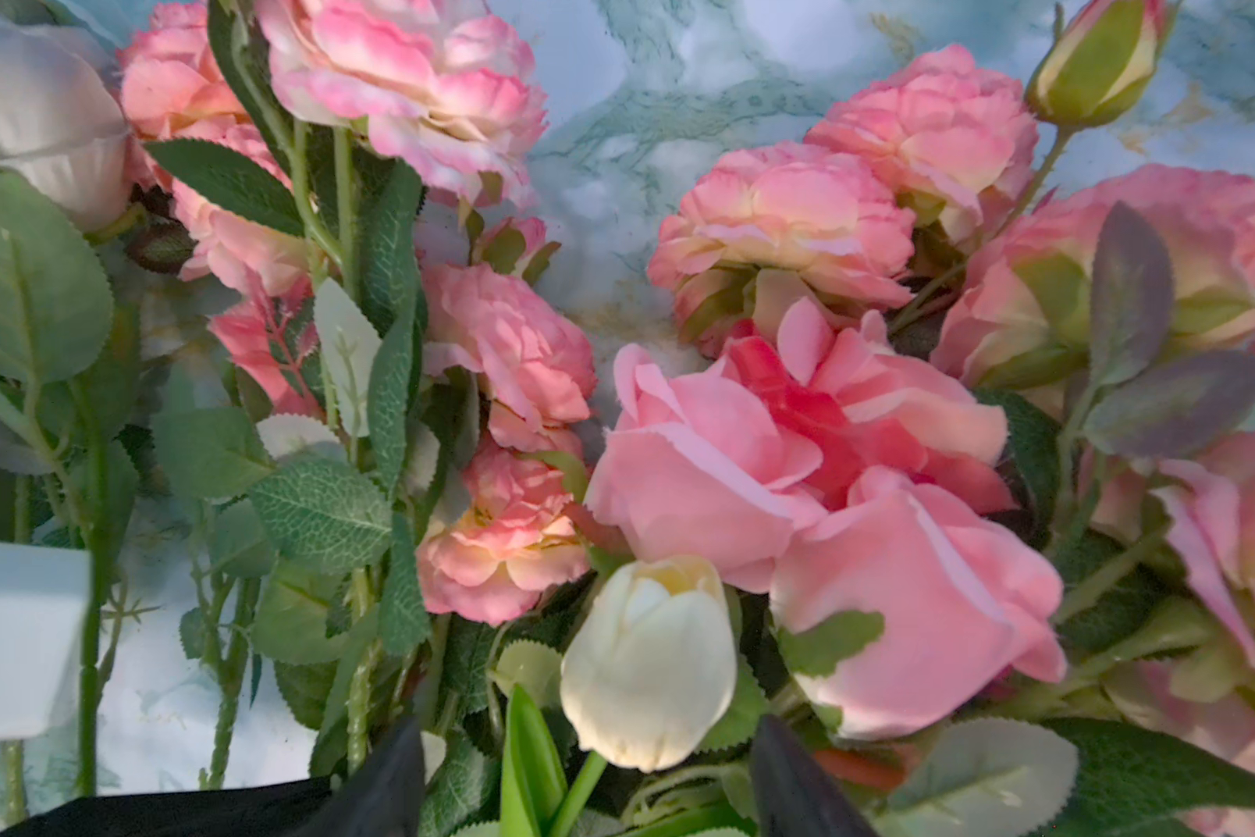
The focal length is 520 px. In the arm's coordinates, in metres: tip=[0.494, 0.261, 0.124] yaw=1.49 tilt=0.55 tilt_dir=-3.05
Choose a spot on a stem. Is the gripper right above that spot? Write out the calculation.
Stem: at (588, 778)
Spot straight below the gripper: (584, 707)
Gap right in the image ≈ -0.001 m
Gap up in the image ≈ -0.023 m
Image right, in the arm's axes = (cos(yaw), sin(yaw)) = (cos(1.49), sin(1.49)) = (0.081, 0.997)
Image up, in the arm's axes = (-sin(yaw), cos(yaw)) = (-0.997, 0.081)
Move = gap right * image right + gap up * image up = -0.001 * (0.081, 0.997) + (-0.023) * (-0.997, 0.081) = (0.023, -0.003) m
New position = tip + move = (0.494, 0.261) + (0.023, -0.003) = (0.517, 0.258) m
Length of the move = sqrt(0.023^2 + (-0.003)^2) = 0.023 m
Lined up (within 0.02 m)? 0.023 >= 0.02, so no
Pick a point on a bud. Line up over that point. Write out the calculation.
Bud: at (650, 657)
Spot straight below the gripper: (584, 707)
Gap right in the image ≈ 0.014 m
Gap up in the image ≈ 0.013 m
Image right, in the arm's axes = (cos(yaw), sin(yaw)) = (cos(1.49), sin(1.49)) = (0.081, 0.997)
Image up, in the arm's axes = (-sin(yaw), cos(yaw)) = (-0.997, 0.081)
Move = gap right * image right + gap up * image up = 0.014 * (0.081, 0.997) + 0.013 * (-0.997, 0.081) = (-0.012, 0.015) m
New position = tip + move = (0.494, 0.261) + (-0.012, 0.015) = (0.482, 0.276) m
Length of the move = sqrt((-0.012)^2 + 0.015^2) = 0.019 m
Lined up to begin with (within 0.02 m)? 0.019 < 0.02, so yes
